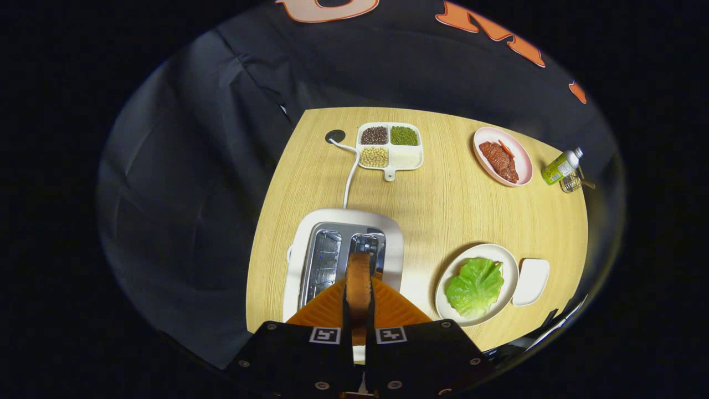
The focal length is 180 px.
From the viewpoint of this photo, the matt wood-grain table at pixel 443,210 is 356 mm away.
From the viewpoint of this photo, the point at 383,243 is 182 mm away.
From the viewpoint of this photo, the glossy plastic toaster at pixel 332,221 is 200 mm away.
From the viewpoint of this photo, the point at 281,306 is 319 mm away.
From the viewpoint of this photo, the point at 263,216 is 410 mm away.
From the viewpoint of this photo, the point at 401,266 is 170 mm away.
